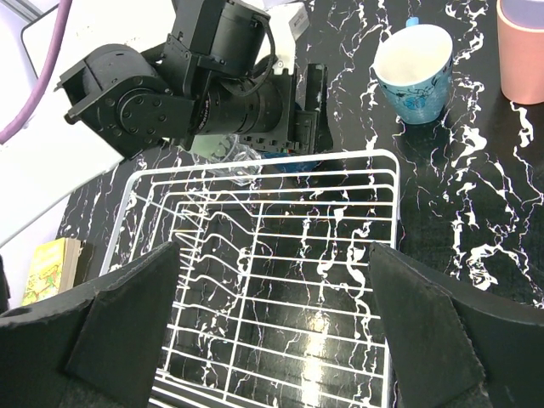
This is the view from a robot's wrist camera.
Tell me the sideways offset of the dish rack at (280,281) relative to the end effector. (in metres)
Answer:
Measured left/right from the fingertips, the dish rack at (280,281) sits 0.010 m right.
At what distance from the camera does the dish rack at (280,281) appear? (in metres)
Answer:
From the lens, the dish rack at (280,281) is about 0.462 m away.
